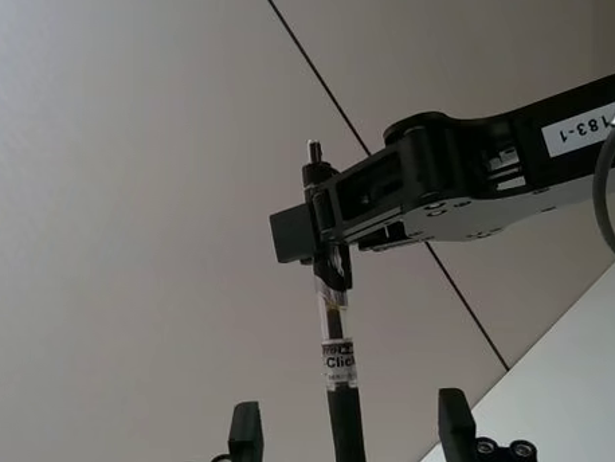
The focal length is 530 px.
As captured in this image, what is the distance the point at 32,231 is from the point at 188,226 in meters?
0.132

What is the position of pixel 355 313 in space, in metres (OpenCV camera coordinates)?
(0.050, 0.087, 0.552)

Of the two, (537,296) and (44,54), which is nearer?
(44,54)

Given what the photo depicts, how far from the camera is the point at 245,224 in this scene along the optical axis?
1.699 feet

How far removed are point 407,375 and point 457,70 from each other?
34.4cm

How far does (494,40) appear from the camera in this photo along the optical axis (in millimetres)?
613

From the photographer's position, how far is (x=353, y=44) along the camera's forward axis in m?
0.550

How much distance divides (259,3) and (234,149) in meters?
0.143

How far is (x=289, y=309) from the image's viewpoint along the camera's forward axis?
0.533 meters

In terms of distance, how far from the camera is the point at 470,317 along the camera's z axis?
59.9 cm

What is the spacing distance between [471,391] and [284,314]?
0.244 m

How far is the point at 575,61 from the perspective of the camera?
65.7 centimetres

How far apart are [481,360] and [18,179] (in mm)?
509

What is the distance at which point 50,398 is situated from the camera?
46.0 cm

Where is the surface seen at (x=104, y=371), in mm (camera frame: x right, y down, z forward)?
(-183, 127, 475)

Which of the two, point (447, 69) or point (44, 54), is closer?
point (44, 54)

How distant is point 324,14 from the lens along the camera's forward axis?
1.763 feet

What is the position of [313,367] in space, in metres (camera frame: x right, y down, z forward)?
(0.006, 0.141, 0.541)

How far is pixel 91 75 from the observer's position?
0.467 m

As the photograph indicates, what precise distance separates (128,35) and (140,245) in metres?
0.186

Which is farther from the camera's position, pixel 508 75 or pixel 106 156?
pixel 508 75
